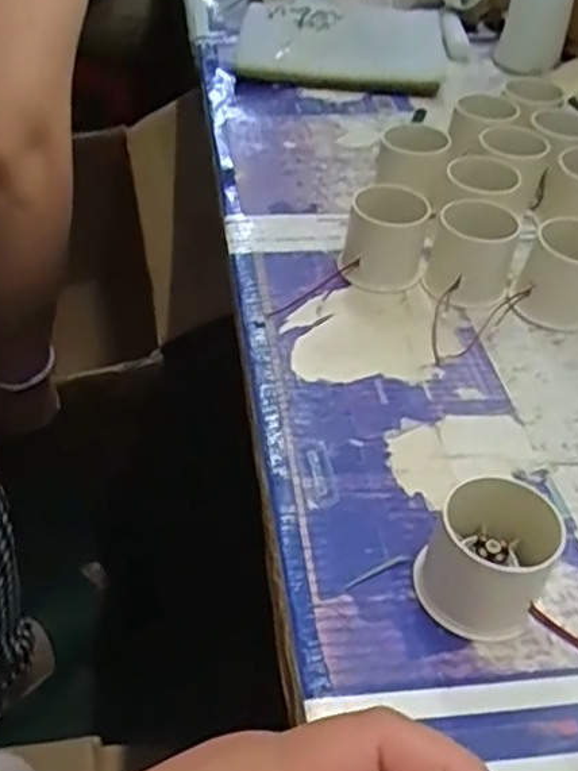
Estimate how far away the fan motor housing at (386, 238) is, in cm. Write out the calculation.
Edge pixels: (395, 184), (373, 290)
True size ≈ 7.2 cm
Size in pixels = √((395 - 373)² + (290 - 184)²) = 108 px
Focal length ≈ 810 px
Distance from the camera = focal length × true size / size in pixels = 810 × 7.2 / 108 = 54.0 cm
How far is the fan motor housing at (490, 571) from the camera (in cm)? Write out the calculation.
Edge pixels: (525, 484), (450, 632)
True size ≈ 7.4 cm
Size in pixels = √((525 - 450)² + (632 - 484)²) = 166 px
Distance from the camera = focal length × true size / size in pixels = 810 × 7.4 / 166 = 36.1 cm
